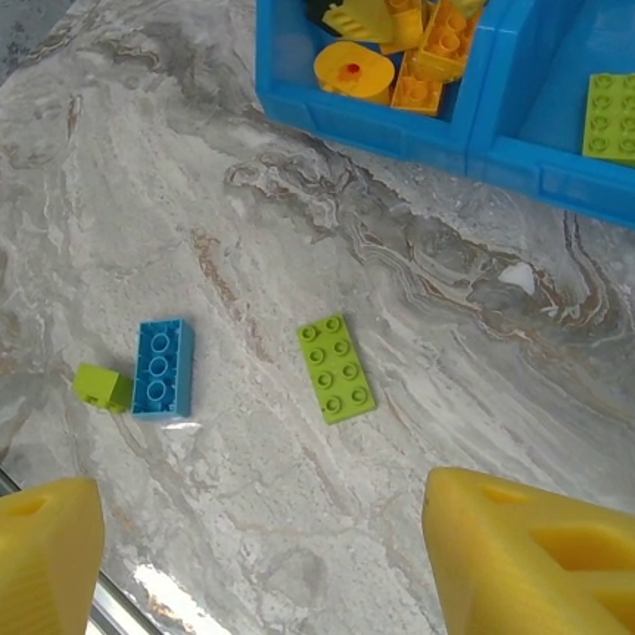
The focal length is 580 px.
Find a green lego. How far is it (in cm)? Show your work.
Position in the image: (336, 373)
Edges: (320, 322), (351, 417)
Size in pixels = sqrt((351 - 320)^2 + (417 - 322)^2) = 100 px
True size ≈ 6.3 cm
Depth = focal length * true size / size in pixels = 580 * 6.3 / 100 = 36.5 cm
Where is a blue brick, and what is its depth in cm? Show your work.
Position in the image: (167, 341)
Edges: (160, 418), (166, 320)
Size in pixels = sqrt((166 - 160)^2 + (418 - 320)^2) = 98 px
True size ≈ 6.7 cm
Depth = focal length * true size / size in pixels = 580 * 6.7 / 98 = 39.7 cm
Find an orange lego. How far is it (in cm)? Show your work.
Position in the image: (419, 96)
Edges: (398, 80), (442, 91)
Size in pixels = sqrt((442 - 398)^2 + (91 - 80)^2) = 45 px
True size ≈ 3.2 cm
Depth = focal length * true size / size in pixels = 580 * 3.2 / 45 = 41.2 cm
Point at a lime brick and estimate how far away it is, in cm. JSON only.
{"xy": [615, 123], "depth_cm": 34.8}
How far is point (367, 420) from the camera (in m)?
0.343
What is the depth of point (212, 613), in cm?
32.5
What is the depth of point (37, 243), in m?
0.480
